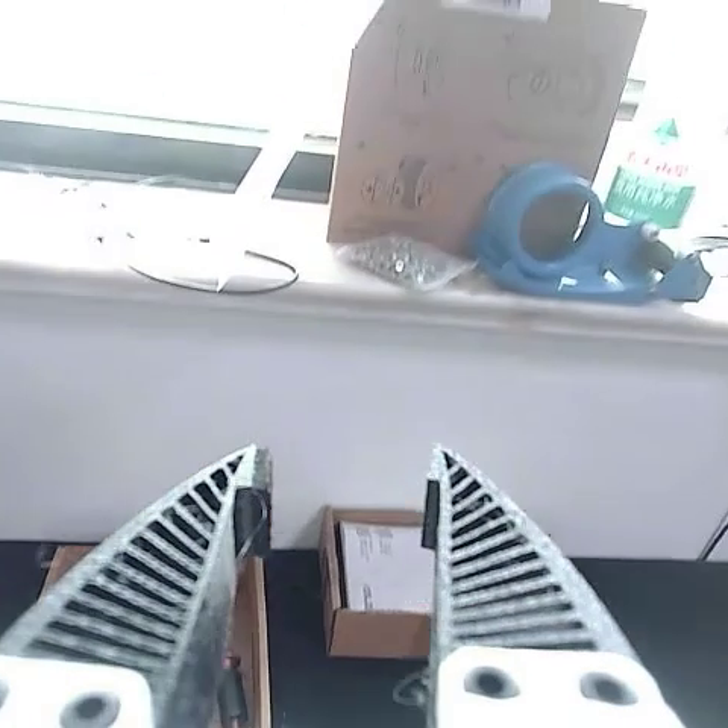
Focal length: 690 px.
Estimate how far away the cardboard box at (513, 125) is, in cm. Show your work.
True span ≈ 17.6 cm
Opposite edges: (344, 111), (609, 133)
Apparent span = √((609 - 344)² + (133 - 111)²) = 266 px
Distance = focal length × true span / apparent span = 690 × 17.6 / 266 = 45.7 cm
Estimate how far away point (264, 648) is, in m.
0.471
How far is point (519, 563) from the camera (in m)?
0.097
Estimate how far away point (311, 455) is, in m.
0.547
